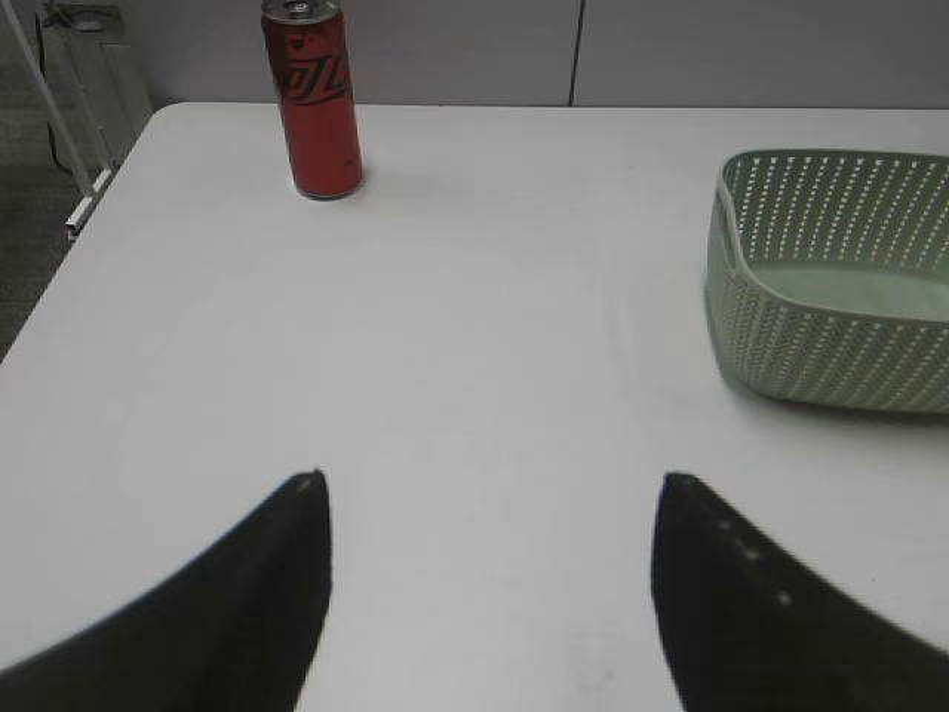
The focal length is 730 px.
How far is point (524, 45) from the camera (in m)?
0.643
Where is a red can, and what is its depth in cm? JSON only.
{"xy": [313, 98], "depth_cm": 51.1}
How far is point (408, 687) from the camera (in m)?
0.318
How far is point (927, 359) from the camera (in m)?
0.385
